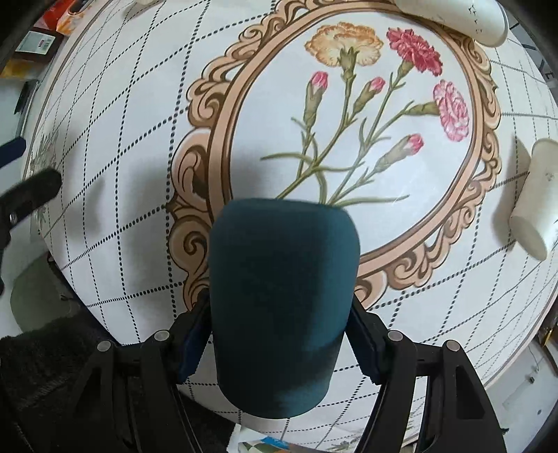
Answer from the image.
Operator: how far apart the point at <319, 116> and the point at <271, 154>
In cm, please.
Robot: ~3.7 centimeters
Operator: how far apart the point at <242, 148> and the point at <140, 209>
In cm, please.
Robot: ~9.0 centimeters
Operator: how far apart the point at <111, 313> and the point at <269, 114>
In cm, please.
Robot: ~24.4 centimeters
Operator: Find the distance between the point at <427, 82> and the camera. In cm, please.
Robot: 9.2 centimeters, roughly.
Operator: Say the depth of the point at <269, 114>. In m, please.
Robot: Estimated at 0.114 meters.
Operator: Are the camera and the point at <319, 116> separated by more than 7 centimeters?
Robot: Yes.
